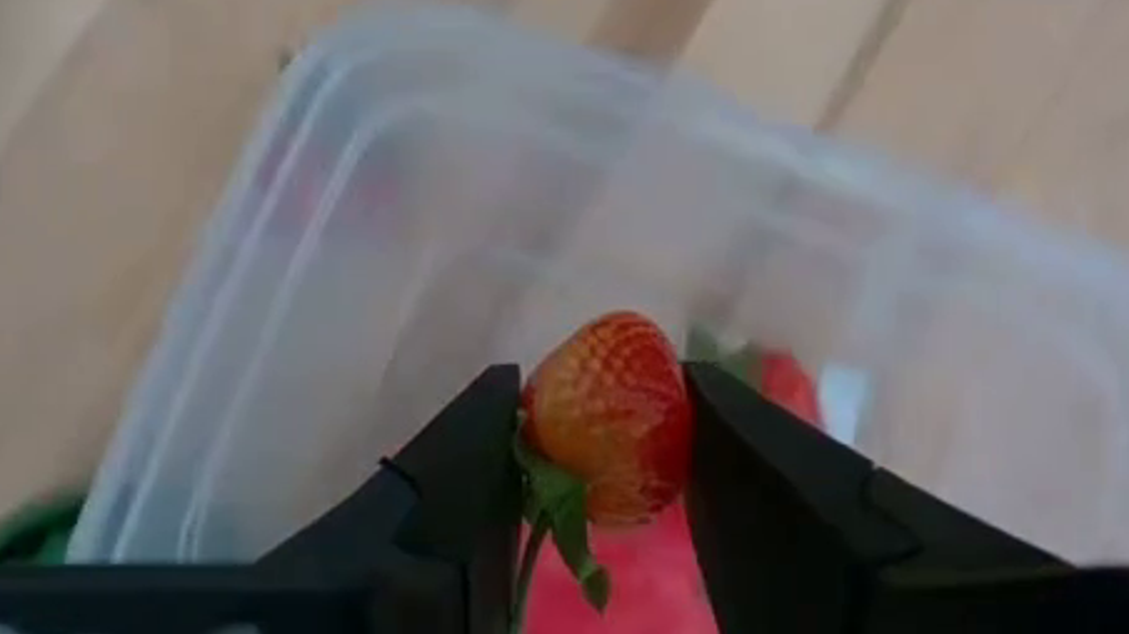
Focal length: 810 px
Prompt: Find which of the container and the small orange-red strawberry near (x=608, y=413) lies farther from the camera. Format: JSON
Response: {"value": "container"}

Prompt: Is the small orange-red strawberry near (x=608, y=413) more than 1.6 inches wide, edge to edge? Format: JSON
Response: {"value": false}

